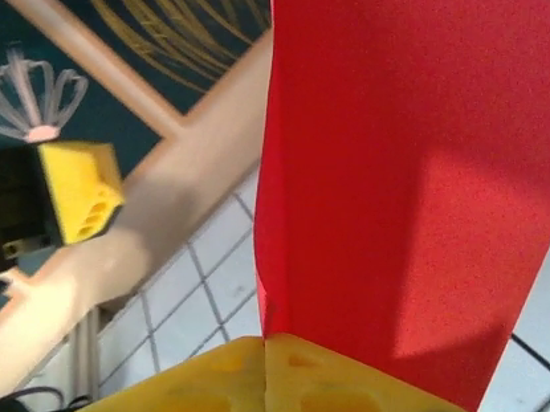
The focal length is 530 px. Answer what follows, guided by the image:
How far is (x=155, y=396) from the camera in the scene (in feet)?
0.23

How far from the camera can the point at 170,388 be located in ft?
0.24

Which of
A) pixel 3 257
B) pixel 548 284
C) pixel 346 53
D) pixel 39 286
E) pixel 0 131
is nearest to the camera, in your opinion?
pixel 346 53

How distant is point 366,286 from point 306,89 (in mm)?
46

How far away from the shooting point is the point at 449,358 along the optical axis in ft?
0.40

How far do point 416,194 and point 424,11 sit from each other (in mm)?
39

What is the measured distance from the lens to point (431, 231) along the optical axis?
118mm

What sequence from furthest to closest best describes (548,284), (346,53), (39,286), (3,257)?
(39,286) → (548,284) → (3,257) → (346,53)

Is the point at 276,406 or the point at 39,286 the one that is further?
the point at 39,286

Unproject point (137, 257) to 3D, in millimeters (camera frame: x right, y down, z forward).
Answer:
(-225, 84, 852)

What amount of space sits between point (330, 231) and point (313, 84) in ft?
0.11

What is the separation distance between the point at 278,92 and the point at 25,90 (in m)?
0.69

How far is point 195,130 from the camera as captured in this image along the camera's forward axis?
80.0 centimetres

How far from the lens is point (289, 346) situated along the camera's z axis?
8.5cm

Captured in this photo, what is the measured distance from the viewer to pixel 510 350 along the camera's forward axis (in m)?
0.36

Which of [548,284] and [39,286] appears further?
[39,286]

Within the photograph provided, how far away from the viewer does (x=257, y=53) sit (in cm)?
78.5

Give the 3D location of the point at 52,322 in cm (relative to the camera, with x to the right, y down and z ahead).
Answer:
(-36.3, 19.0, 84.8)

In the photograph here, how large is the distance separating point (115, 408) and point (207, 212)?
0.77 m

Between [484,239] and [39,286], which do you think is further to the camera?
[39,286]

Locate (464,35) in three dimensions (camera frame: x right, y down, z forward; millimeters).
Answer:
(39, -35, 107)

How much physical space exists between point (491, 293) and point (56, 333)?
0.86 metres

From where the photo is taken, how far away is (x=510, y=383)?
35.0cm
